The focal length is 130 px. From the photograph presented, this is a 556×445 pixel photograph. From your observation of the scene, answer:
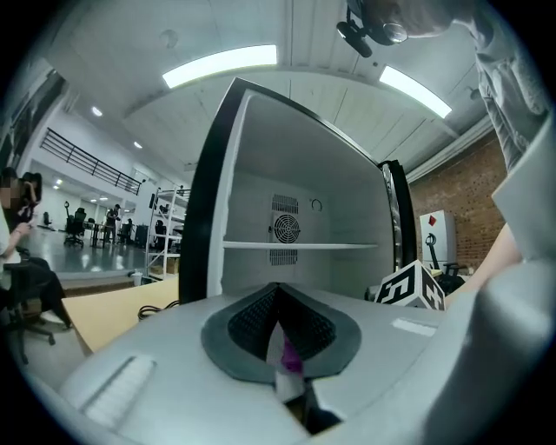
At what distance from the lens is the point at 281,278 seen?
340mm

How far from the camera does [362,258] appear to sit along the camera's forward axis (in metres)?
0.320

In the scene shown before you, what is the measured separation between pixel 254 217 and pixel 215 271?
0.804 ft

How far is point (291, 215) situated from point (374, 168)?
26.4 cm

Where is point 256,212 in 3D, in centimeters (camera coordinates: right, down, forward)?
(-5.2, -2.0, 33.8)

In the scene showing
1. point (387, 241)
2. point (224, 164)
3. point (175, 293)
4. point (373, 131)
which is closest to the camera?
point (224, 164)

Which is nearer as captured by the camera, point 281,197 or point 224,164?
point 224,164

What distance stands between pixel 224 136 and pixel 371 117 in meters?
2.498

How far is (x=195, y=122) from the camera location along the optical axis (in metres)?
1.680

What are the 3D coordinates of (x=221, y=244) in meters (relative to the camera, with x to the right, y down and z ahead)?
(-0.046, 0.021, 0.104)

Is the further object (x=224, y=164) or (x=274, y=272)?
(x=274, y=272)

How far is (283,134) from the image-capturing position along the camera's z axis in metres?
0.210

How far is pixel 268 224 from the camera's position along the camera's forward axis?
346mm

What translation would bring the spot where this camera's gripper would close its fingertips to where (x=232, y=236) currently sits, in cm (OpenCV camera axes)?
(-11.2, -1.4, 19.0)

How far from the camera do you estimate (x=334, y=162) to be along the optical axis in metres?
0.277

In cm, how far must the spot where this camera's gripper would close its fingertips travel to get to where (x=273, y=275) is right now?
24.1

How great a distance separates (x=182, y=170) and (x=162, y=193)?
3.905 ft

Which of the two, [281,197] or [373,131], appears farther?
[373,131]

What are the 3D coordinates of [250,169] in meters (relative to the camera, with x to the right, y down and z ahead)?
(-0.066, -0.128, 0.320)

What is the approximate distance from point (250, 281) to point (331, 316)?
11.03 inches

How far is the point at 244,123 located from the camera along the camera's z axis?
0.601ft

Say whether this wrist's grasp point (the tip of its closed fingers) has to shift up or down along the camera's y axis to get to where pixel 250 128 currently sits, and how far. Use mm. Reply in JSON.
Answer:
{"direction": "up", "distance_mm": 209}

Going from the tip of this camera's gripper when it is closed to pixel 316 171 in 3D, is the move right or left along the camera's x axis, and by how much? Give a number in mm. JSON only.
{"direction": "right", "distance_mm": 96}

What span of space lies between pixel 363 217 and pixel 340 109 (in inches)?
80.64

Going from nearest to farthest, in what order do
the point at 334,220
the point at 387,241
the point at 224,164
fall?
the point at 224,164, the point at 387,241, the point at 334,220

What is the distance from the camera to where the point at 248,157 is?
0.274 meters

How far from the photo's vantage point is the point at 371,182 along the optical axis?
1.046 feet
